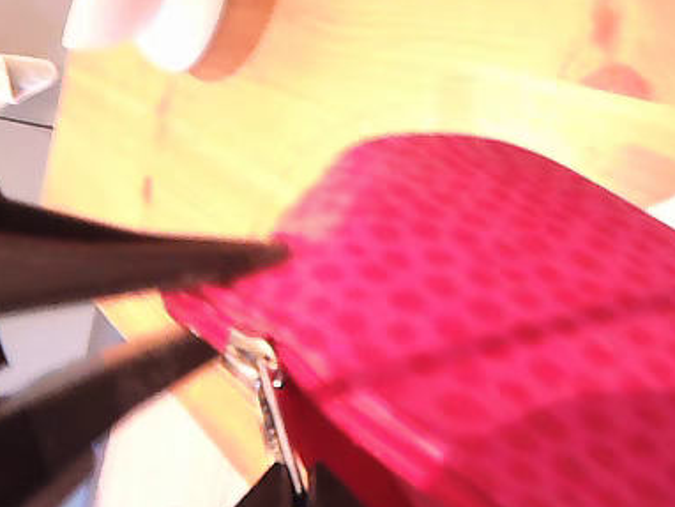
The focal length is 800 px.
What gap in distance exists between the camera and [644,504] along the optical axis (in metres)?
0.125

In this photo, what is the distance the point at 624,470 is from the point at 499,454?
0.021 m

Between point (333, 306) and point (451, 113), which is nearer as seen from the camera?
point (333, 306)

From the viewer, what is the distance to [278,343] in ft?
0.453

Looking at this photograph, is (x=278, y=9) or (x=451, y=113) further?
(x=278, y=9)

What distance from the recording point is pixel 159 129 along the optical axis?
0.647 meters

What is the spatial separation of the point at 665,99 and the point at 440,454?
0.737ft

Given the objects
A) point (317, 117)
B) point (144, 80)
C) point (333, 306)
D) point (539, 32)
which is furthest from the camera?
point (144, 80)

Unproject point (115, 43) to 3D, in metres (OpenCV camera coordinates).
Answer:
(-0.163, -0.154, 0.596)

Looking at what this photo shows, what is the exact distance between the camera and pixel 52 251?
0.492 ft

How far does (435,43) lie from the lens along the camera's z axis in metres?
0.404

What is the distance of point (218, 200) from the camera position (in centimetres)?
55.7

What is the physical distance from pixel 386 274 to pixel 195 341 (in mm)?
41

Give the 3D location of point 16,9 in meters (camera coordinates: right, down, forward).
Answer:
(-0.835, -0.633, 2.102)

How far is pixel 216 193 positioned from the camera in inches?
22.06

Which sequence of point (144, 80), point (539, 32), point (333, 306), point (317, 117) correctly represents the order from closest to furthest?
point (333, 306) < point (539, 32) < point (317, 117) < point (144, 80)

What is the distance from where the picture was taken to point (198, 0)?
22.63 inches

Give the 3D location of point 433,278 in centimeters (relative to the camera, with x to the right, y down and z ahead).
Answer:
(1.8, 0.5, 15.3)

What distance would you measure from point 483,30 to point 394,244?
247 mm

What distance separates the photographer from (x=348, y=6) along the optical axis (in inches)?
18.24

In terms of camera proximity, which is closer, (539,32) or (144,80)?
(539,32)

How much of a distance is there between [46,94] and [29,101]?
0.052 meters
